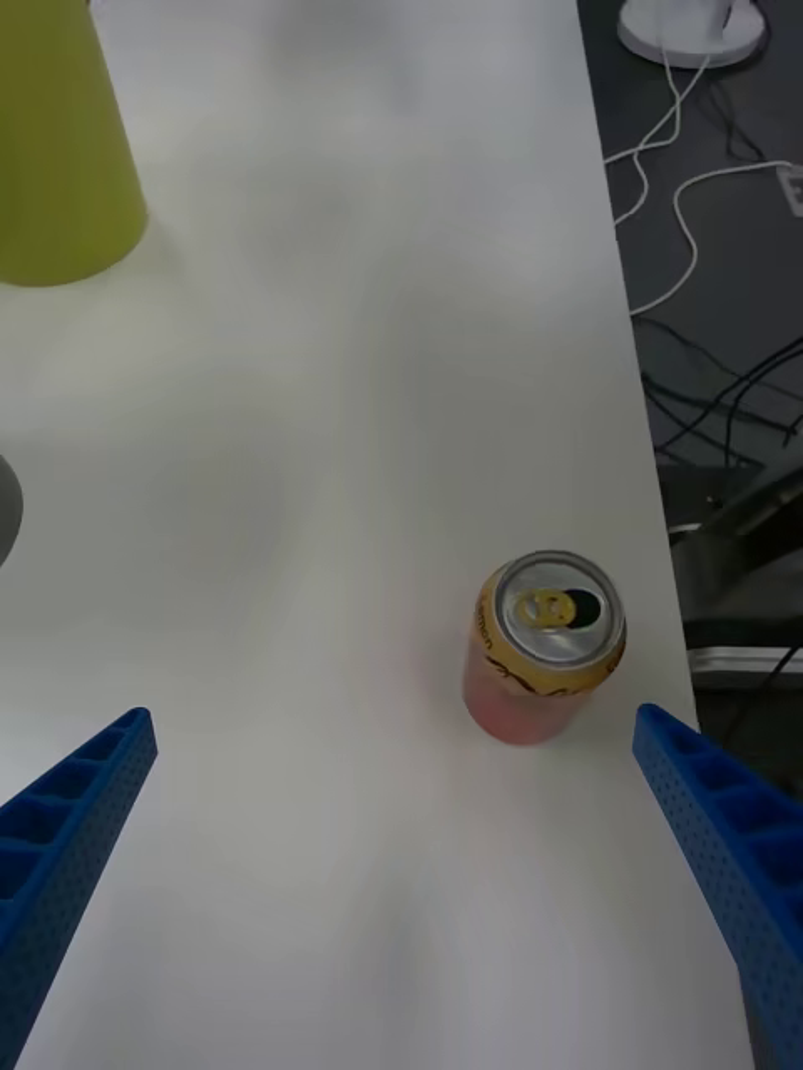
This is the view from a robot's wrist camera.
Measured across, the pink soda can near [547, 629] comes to 6.1cm.
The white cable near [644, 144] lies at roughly 192.2cm from the camera.
